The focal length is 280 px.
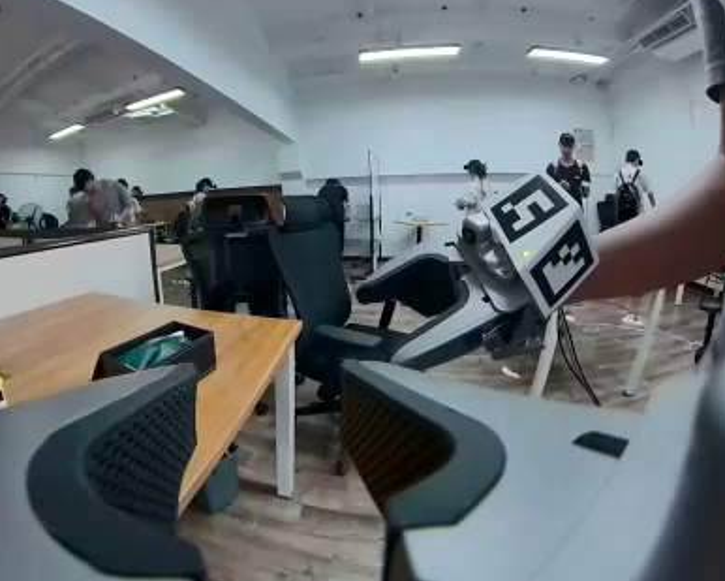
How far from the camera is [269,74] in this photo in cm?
286.5

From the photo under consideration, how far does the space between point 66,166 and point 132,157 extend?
176.9cm

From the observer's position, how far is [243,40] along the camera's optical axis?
82.12 inches

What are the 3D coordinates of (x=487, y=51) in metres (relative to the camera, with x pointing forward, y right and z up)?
(3.442, 2.194, 3.376)

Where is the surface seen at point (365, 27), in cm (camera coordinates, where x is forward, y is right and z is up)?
(277.5, 29.9, 332.7)

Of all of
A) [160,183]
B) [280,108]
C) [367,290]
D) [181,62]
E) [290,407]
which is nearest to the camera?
[367,290]

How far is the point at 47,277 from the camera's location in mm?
698

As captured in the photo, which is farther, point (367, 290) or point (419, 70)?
point (419, 70)

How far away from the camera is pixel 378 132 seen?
4091mm

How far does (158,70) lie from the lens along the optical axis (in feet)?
4.095

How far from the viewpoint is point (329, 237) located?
147.2cm

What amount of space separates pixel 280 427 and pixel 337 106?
455.2 centimetres

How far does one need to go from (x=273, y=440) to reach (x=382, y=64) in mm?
4776

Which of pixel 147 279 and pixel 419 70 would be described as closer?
pixel 147 279

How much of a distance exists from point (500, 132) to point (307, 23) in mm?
3302

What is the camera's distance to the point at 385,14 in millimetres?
2600

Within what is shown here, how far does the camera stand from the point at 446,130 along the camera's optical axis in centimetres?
406.1

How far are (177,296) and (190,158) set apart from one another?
291.4 centimetres

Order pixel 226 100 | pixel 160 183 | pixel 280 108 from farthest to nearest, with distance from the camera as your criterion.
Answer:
pixel 160 183 > pixel 280 108 > pixel 226 100

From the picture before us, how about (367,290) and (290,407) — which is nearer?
(367,290)

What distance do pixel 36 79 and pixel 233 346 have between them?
18.999 ft

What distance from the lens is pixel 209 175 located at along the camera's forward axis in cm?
428.9

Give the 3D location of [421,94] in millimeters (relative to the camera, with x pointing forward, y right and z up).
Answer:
(3904, 1115, 2946)
